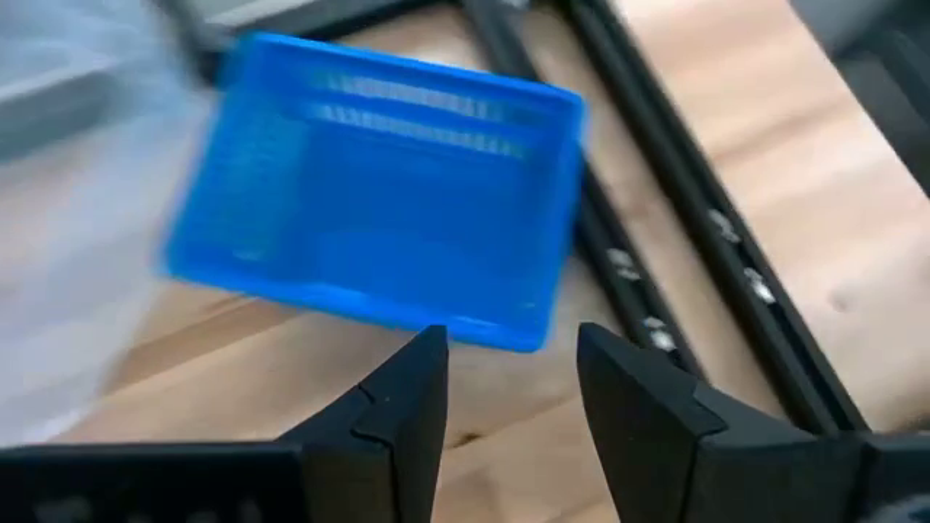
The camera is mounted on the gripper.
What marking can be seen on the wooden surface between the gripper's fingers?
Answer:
There is a small dark spot, like a knot, in the wood.
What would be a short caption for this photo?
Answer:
Gripper above an empty blue basket
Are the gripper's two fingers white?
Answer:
No, they're black.
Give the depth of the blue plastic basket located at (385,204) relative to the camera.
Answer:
The depth is 256 mm.
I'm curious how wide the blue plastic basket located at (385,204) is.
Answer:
About 166 mm.
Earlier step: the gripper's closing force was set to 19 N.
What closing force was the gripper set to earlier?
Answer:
The closing force was set to 19 N.
